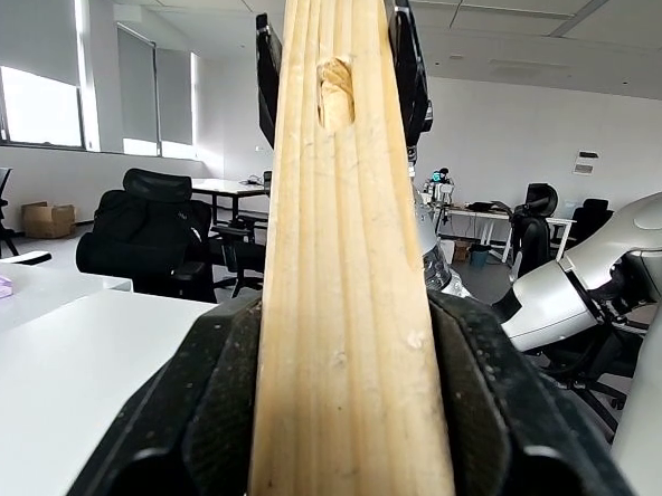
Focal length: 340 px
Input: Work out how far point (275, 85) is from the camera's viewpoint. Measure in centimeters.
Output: Approximately 12.7 centimeters.
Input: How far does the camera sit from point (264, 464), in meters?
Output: Around 0.060 meters.
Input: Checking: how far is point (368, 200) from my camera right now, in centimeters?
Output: 8.7 centimeters.
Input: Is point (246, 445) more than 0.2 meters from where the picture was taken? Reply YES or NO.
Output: NO
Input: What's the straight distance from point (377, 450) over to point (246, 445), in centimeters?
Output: I get 2.5 centimeters.
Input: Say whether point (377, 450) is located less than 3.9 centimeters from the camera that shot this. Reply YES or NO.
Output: NO
